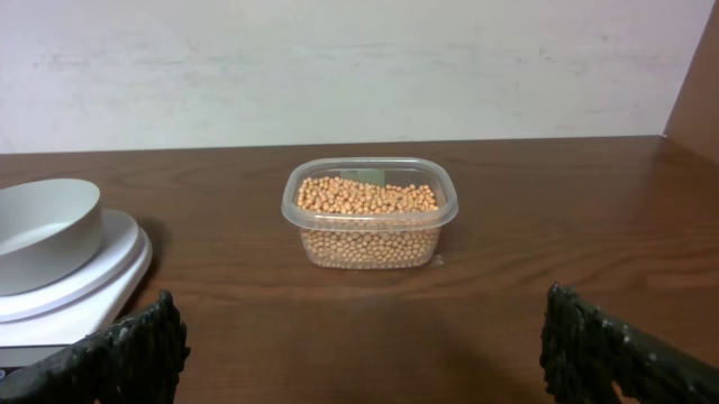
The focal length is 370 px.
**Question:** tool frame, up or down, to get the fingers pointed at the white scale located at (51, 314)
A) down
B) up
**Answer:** A) down

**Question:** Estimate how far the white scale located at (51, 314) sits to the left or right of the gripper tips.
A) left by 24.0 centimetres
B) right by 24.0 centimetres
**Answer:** A) left by 24.0 centimetres

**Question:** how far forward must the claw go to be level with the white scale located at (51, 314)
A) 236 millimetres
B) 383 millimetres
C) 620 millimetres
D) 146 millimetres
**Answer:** D) 146 millimetres

